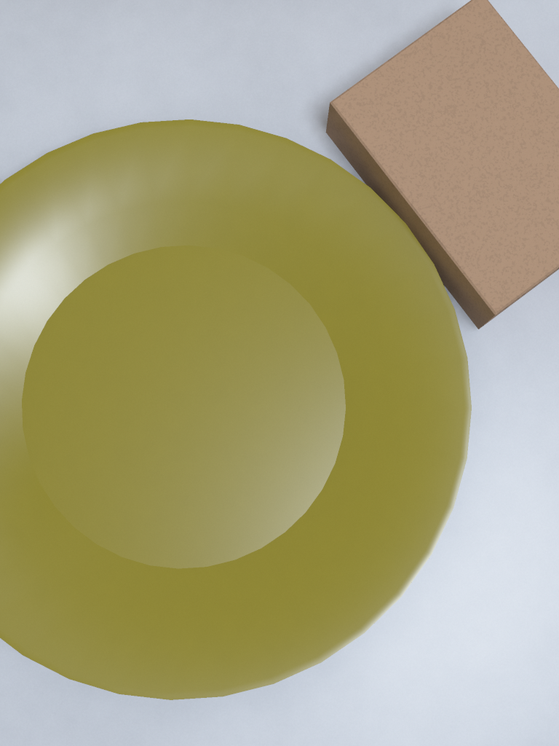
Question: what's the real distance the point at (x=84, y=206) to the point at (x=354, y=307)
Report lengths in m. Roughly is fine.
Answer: ~0.12m

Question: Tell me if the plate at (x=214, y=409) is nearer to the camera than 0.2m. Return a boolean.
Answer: false

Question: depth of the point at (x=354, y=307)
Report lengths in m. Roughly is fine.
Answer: ~0.48m

